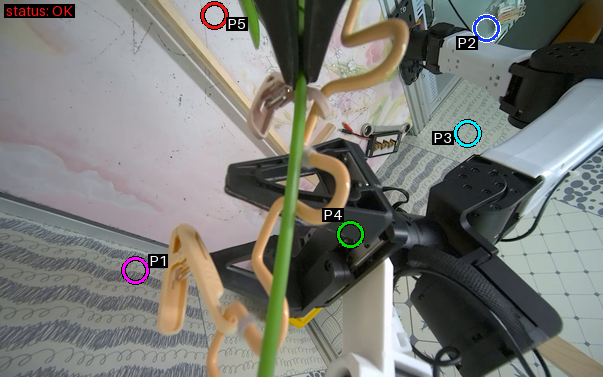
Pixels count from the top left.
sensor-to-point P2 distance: 72.4 centimeters
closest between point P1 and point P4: point P4
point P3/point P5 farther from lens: point P3
